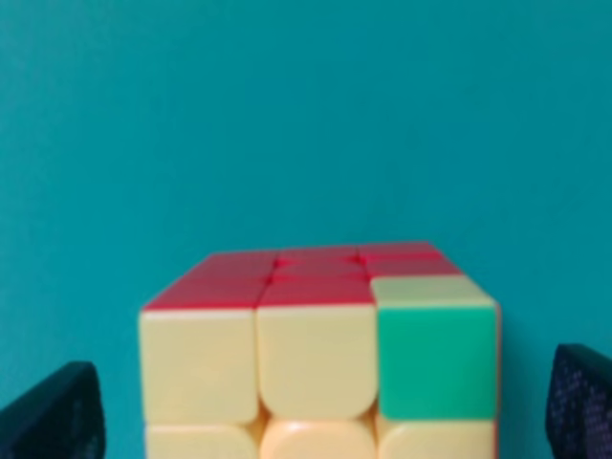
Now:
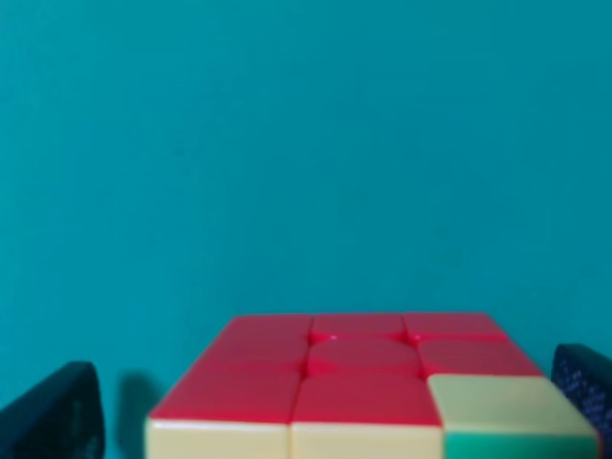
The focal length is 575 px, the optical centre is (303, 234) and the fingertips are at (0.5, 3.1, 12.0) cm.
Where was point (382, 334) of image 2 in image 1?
[337, 258]
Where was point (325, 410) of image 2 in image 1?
[284, 300]
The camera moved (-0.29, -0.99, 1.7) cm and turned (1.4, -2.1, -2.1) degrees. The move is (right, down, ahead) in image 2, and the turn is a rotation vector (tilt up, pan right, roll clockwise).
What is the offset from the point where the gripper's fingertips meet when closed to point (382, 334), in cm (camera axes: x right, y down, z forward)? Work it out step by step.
In image 1: (337, 258)
Lens distortion: small
With the camera's turn undone = (337, 258) rotated by (-1.4, 2.1, 2.1) degrees = (357, 274)
Parallax in y = 274 − 334 = -60 px
Pixels from centre = 274 − 234 = 40 px
Depth = (focal length × move down − pixels from centre × move ahead) ÷ parallax = (575 × (-0.99) − 40 × 1.7) ÷ (-60) = (-569.25 − 68) ÷ (-60) = -637.25 ÷ (-60) = 10.6 cm
Right of the camera = (x − centre x) × depth ÷ focal length = (382 − 303) × 10.6 ÷ 575 = 1.5 cm
Down from the camera = (y − centre y) × depth ÷ focal length = (334 − 234) × 10.6 ÷ 575 = 1.8 cm
Offset = (right, down, depth) − fingertips = (1.5, 1.8, 10.6) − (0.5, 3.1, 12.0) = (1.0, -1.3, -1.4) cm
Would the fingertips close on that exact spot? maybe
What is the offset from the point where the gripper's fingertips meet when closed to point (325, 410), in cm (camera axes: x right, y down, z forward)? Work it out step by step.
In image 1: (284, 300)
Lens distortion: small
With the camera's turn undone = (284, 300) rotated by (-1.4, 2.1, 2.1) degrees = (302, 314)
Parallax in y = 314 − 410 = -96 px
Pixels from centre = 314 − 234 = 80 px
Depth = (focal length × move down − pixels from centre × move ahead) ÷ parallax = (575 × (-0.99) − 80 × 1.7) ÷ (-96) = (-569.25 − 136) ÷ (-96) = -705.25 ÷ (-96) = 7.3 cm
Right of the camera = (x − centre x) × depth ÷ focal length = (325 − 303) × 7.3 ÷ 575 = 0.3 cm
Down from the camera = (y − centre y) × depth ÷ focal length = (410 − 234) × 7.3 ÷ 575 = 2.2 cm
Offset = (right, down, depth) − fingertips = (0.3, 2.2, 7.3) − (0.5, 3.1, 12.0) = (-0.2, -0.9, -4.7) cm
Would the fingertips close on that exact spot? no
